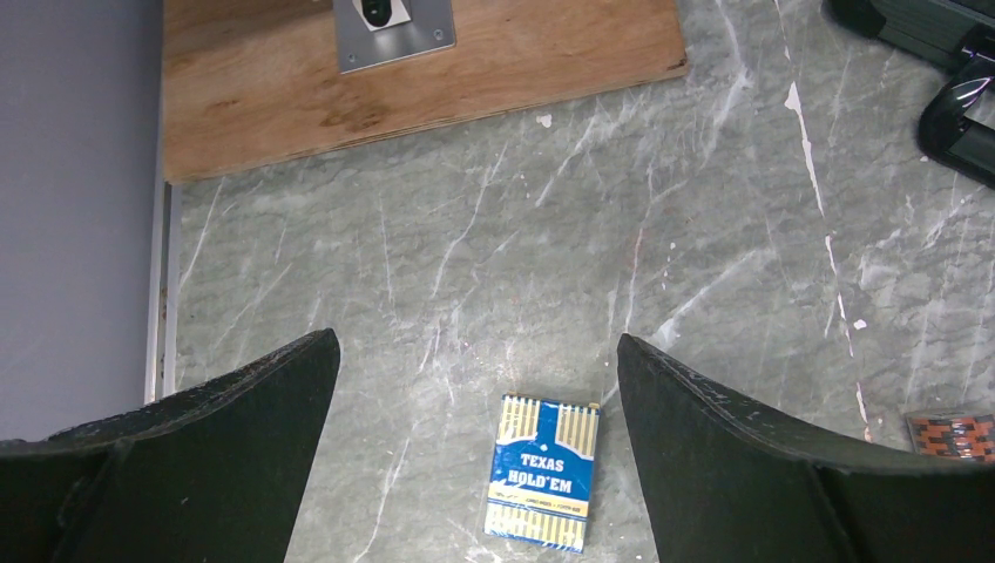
The distance from the gripper fingertips to the small metal base plate near (422, 35) is what, in centimetres? Number only.
Answer:
34.3
What's the z-distance of the black case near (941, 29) from the camera, in centimetres? Number only.
Answer:
31.7
My fingers vs the black case: how far apart, left to right, in centimetres? Number only. Count right as positive.
Answer:
+28.5
